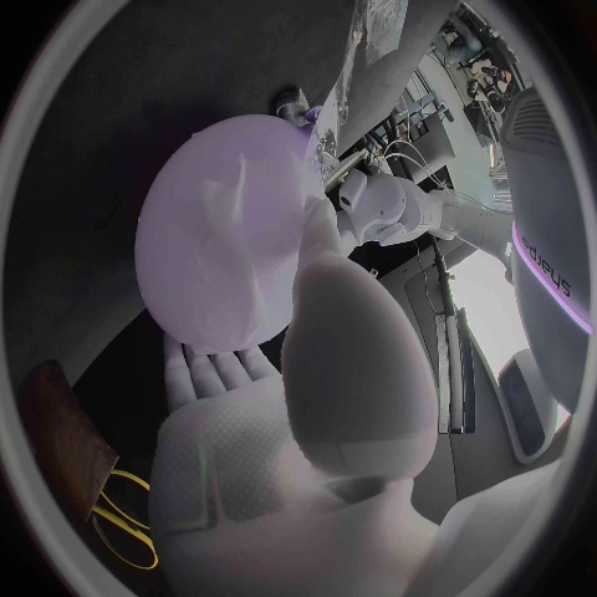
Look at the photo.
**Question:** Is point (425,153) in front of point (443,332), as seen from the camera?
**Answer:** no

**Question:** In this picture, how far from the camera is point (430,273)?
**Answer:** about 1.816 m

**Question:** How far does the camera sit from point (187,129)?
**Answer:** about 0.081 m

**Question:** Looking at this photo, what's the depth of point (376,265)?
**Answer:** about 2.720 m

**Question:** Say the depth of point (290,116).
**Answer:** about 0.128 m

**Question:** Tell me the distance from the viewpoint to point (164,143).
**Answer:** about 0.074 m

